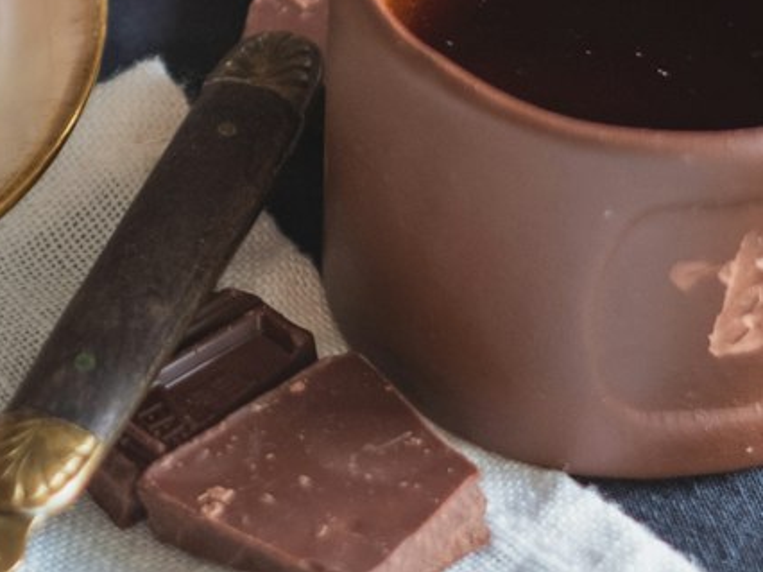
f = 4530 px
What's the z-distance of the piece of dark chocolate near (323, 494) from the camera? Approximately 437mm.
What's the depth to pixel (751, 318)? Estimated at 436mm.
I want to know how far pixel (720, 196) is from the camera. Around 425mm.
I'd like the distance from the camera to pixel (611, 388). 443mm from the camera.
